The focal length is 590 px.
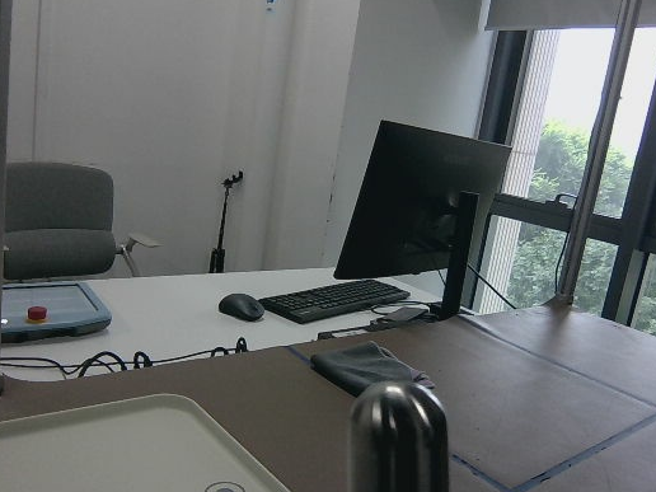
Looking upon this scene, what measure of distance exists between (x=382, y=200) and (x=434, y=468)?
3.389 feet

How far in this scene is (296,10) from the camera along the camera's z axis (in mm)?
2602

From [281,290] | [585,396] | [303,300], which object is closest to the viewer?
[585,396]

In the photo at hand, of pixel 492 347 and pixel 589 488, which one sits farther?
pixel 492 347

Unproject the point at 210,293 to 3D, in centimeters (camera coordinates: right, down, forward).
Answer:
(-27.8, 11.2, 141.3)

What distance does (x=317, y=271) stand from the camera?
1.77m

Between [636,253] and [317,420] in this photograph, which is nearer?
[317,420]

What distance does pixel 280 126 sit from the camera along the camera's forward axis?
8.909 feet

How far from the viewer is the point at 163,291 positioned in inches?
54.13

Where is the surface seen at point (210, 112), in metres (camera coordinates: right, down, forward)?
(-0.545, -0.621, 2.803)

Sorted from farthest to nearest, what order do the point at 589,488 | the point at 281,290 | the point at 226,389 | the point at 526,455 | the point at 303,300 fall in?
the point at 281,290, the point at 303,300, the point at 226,389, the point at 526,455, the point at 589,488

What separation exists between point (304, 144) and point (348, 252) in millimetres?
1548

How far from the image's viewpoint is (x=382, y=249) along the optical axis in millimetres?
1203

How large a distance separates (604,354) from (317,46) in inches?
74.63

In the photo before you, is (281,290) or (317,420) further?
(281,290)

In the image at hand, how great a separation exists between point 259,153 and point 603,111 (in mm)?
1713

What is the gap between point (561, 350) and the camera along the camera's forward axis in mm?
1027

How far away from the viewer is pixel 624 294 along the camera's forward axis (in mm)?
2577

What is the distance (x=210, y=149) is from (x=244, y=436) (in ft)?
7.82

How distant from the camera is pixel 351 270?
1166mm

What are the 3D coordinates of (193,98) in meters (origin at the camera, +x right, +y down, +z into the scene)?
(-0.607, -0.669, 2.738)

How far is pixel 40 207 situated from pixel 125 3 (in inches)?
35.32

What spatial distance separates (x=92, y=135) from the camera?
249.9 cm
